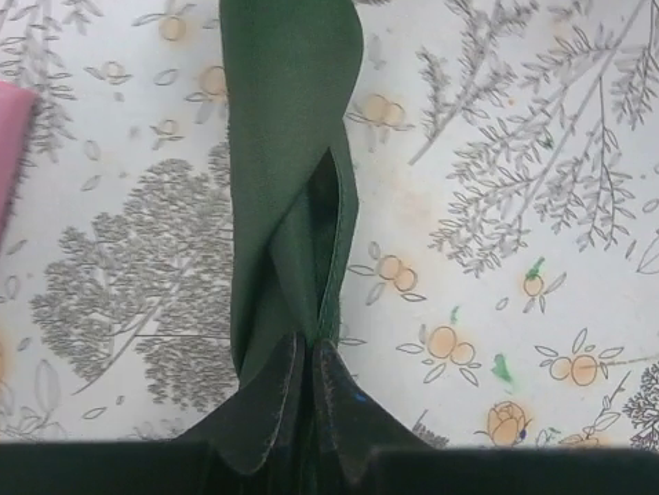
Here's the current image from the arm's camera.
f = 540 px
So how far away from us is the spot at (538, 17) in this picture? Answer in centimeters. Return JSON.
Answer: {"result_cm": 21.4}
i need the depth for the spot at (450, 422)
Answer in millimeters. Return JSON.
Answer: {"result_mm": 215}
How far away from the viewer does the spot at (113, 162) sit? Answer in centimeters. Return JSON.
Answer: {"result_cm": 20.0}
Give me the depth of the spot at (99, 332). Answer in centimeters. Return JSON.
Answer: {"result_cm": 20.1}
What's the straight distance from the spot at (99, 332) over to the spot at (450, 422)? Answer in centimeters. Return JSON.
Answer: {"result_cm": 14.2}
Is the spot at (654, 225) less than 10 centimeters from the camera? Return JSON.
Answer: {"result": false}
